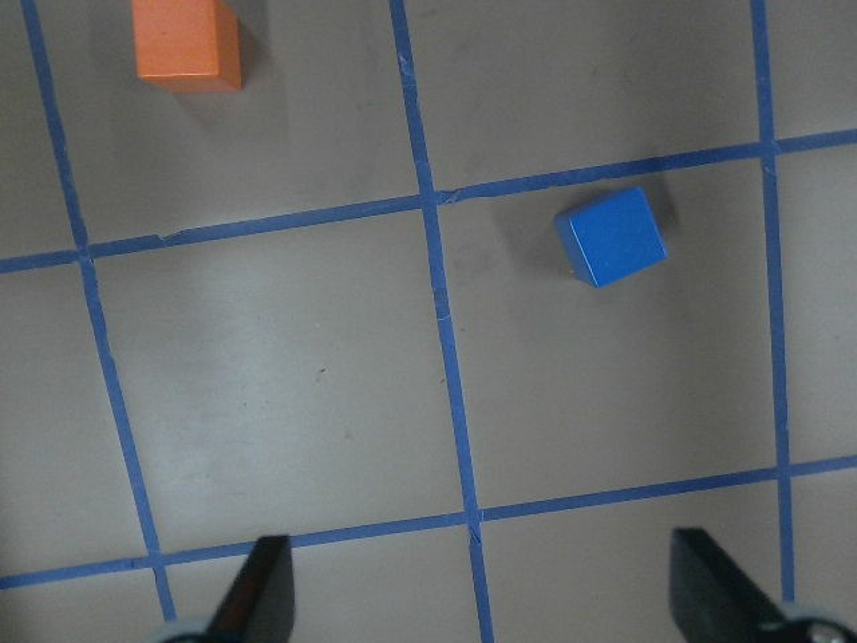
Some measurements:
[request] Please report the left/right offset of the blue block from the gripper.
a. left by 0.100 m
b. right by 0.100 m
[reply] b
[request] From the fingertips, how far forward (along the gripper axis) is the blue block?
a. 0.147 m
b. 0.644 m
c. 0.394 m
d. 0.240 m
[reply] d
